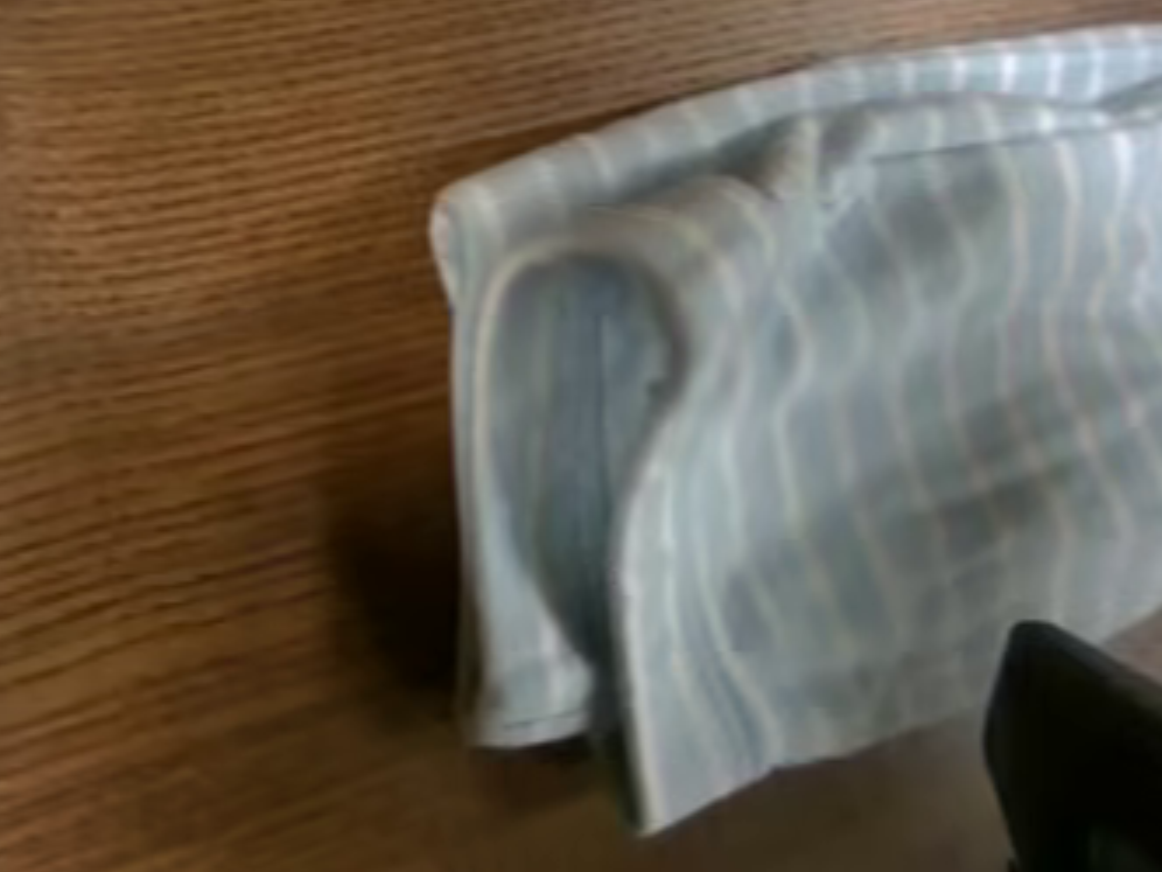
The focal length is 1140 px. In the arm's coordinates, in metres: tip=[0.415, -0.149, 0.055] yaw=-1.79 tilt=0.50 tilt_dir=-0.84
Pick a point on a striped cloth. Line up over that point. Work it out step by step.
Striped cloth: at (957, 330)
Where the gripper would land: (298, 488)
Gap right in the picture ≈ 0.112 m
Gap up in the picture ≈ 0.020 m
Picture right, in the arm's axes = (cos(yaw), sin(yaw)) = (cos(-1.79), sin(-1.79)) = (-0.217, -0.976)
Picture up, in the arm's axes = (-sin(yaw), cos(yaw)) = (0.976, -0.217)
Move = gap right · picture right + gap up · picture up = 0.112 · (-0.217, -0.976) + 0.020 · (0.976, -0.217) = (-0.005, -0.114) m
Goal = tip + move = (0.415, -0.149) + (-0.005, -0.114) = (0.410, -0.263) m
Length of the move = √((-0.005)² + (-0.114)²) = 0.114 m
Lined up before the move (within 0.02 m)? 0.114 ≥ 0.02, so no
